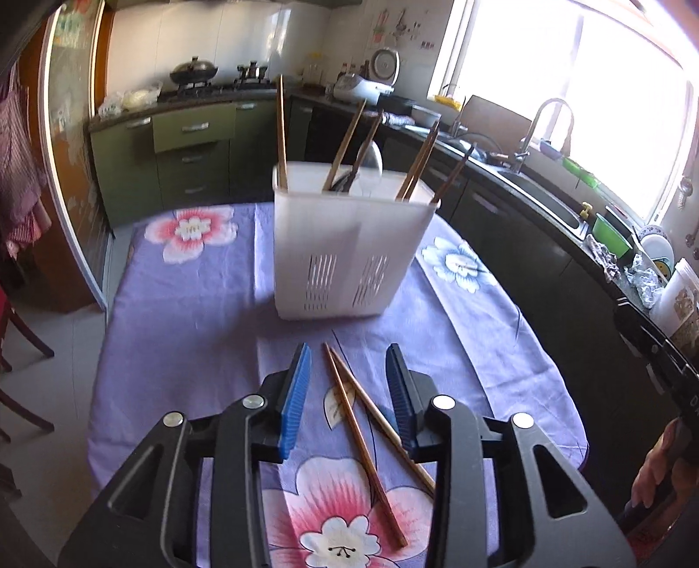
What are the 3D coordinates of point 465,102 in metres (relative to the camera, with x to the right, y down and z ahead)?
(0.620, -0.964, 1.068)

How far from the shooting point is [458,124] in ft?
3.550

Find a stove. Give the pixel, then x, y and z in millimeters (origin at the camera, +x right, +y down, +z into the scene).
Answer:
(198, 88), at (-940, -1254, 1162)

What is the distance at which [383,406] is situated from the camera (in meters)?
0.245

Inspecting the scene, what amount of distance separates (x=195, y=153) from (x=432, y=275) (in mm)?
1542

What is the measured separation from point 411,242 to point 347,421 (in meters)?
0.178

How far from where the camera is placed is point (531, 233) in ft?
2.047

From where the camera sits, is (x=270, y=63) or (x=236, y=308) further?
(x=270, y=63)

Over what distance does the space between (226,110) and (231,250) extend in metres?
1.296

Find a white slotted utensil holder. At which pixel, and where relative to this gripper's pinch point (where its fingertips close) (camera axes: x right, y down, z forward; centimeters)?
[350, 245], offset (0.3, -7.0, 10.2)

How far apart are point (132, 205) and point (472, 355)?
1.847 meters

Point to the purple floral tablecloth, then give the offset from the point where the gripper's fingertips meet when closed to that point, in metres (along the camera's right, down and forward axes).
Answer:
[184,315], offset (-0.188, -0.001, 0.138)

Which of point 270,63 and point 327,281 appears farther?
point 270,63

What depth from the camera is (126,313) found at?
9.68 inches

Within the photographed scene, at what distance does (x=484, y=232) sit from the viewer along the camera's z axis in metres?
0.757

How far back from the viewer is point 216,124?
115.7 centimetres

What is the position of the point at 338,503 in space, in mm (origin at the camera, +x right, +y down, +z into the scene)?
(-7, 181, 171)

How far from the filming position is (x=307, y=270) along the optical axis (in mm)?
245

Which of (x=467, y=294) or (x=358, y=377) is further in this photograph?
(x=467, y=294)

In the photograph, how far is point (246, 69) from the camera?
1.250 m
